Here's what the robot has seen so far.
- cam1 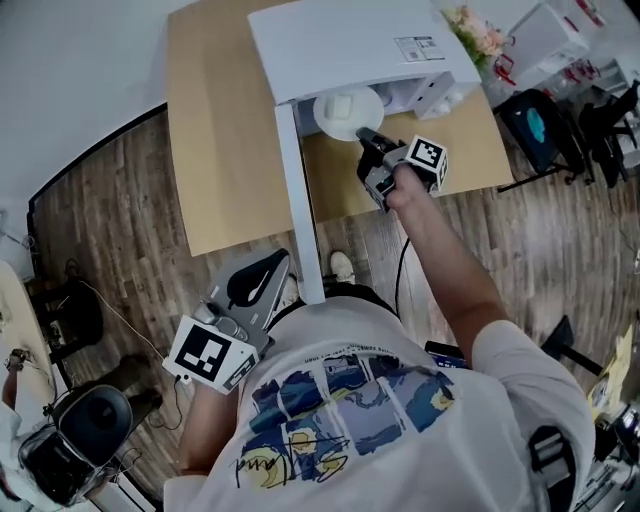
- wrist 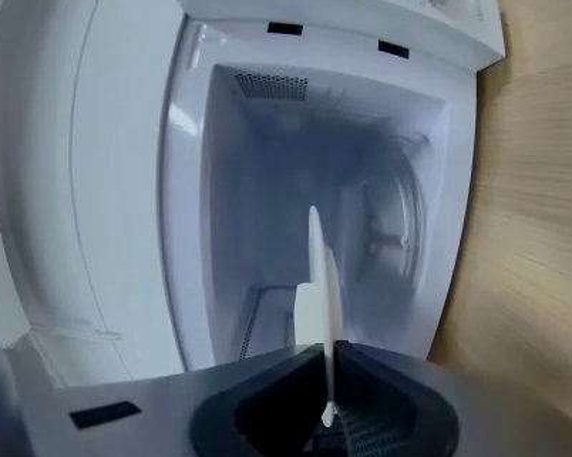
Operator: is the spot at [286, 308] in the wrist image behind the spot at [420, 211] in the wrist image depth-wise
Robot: Yes
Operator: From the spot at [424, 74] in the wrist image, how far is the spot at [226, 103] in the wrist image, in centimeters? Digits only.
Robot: 16.0
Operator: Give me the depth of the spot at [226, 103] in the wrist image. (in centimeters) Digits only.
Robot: 16.8
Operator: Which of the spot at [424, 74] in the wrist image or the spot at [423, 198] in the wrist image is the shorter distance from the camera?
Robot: spot at [424, 74] in the wrist image
